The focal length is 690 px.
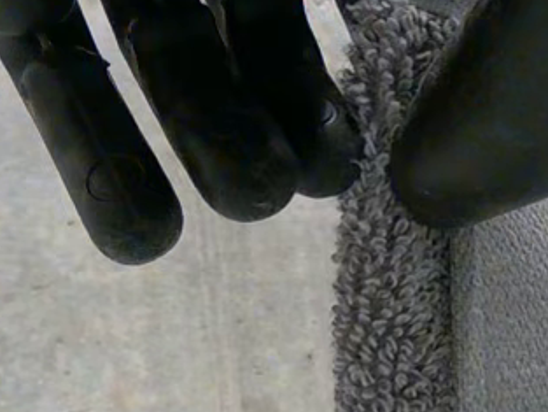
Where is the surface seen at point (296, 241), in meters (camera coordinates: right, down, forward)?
(0.026, 0.040, 0.767)

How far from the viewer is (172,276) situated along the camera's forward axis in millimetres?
693

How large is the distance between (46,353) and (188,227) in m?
0.181

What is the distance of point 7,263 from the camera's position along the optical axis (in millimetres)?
625

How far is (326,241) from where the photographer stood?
30.96 inches

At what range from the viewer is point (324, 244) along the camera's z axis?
0.784 meters

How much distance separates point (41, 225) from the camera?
0.643 metres

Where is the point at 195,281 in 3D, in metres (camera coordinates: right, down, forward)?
(-0.079, 0.077, 0.703)

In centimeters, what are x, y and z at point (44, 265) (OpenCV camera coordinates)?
(-20.6, 5.5, 63.9)

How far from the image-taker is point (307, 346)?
2.463ft

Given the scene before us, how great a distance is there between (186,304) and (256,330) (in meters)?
0.082

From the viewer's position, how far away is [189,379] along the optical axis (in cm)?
68.2

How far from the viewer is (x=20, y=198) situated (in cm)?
63.9

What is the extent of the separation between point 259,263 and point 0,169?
267mm

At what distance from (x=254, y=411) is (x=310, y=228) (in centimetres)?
20.9

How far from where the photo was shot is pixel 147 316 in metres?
0.675
